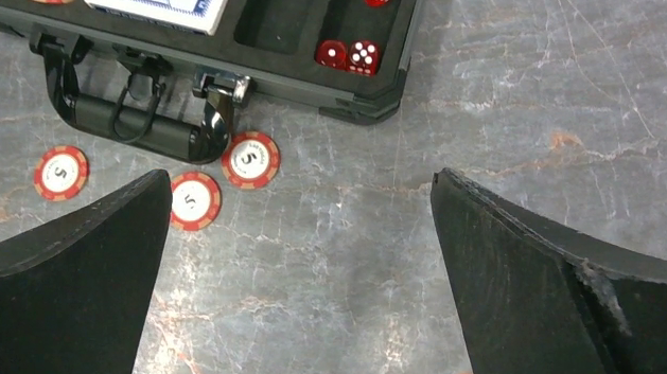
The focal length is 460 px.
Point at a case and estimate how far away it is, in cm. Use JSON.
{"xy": [296, 5], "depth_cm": 31.0}
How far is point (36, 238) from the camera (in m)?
0.089
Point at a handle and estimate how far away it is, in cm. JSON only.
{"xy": [190, 143], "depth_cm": 29.9}
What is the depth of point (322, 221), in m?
0.298
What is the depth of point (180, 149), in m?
0.302
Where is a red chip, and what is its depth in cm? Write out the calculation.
Location: (193, 185)
Opposite edges: (195, 230), (197, 172)
Size in the image = sqrt((197 - 195)^2 + (230 - 172)^2) = 58 px
True size ≈ 3.9 cm
Distance = focal length * true size / size in the image = 460 * 3.9 / 58 = 30.9 cm
